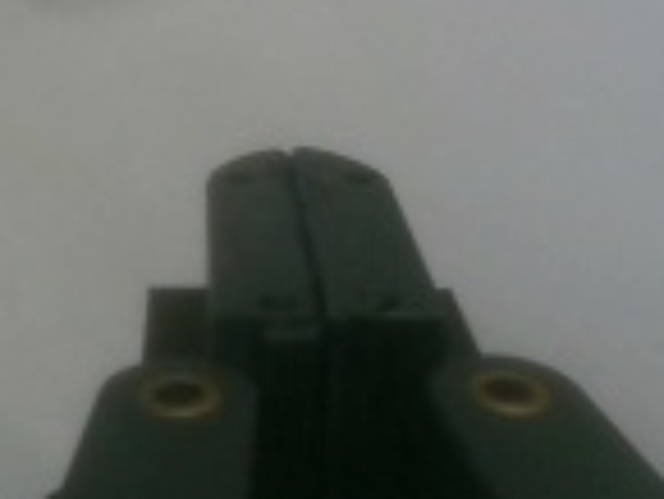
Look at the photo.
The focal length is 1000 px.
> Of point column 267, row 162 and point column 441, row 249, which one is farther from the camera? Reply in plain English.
Point column 441, row 249, by depth.
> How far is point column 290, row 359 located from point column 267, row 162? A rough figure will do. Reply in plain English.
Roughly 46 mm in a straight line.
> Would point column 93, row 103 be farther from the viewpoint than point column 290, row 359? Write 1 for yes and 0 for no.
1
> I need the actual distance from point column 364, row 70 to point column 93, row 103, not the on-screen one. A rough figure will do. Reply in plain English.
That's roughly 59 mm.
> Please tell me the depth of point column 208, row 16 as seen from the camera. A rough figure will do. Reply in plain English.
It's roughly 217 mm from the lens.
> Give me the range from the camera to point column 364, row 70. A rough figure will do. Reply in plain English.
Close to 216 mm.
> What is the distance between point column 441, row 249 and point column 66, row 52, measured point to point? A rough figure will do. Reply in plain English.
Around 88 mm, point to point.
